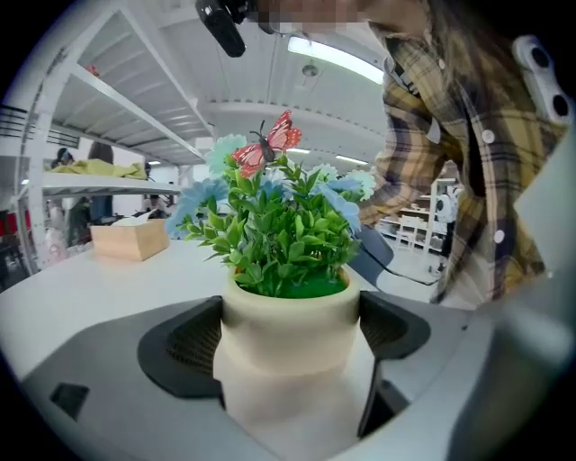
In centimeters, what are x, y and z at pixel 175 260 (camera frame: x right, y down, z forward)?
(-26.3, 6.9, 25.0)

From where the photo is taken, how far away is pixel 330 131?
300.9 cm

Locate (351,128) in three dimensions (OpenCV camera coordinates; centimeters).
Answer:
(141.1, -239.3, 259.3)

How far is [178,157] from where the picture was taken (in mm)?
1236

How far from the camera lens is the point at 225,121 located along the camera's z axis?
8.435 ft

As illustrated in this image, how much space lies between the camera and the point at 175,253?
0.941 feet

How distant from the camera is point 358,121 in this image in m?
2.38

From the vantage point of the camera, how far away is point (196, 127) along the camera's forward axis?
1273mm

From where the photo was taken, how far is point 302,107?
7.208ft

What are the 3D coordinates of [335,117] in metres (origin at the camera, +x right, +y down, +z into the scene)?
(0.973, -2.495, 2.419)

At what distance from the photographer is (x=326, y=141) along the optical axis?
12.106 feet

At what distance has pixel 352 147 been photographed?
3.77 meters
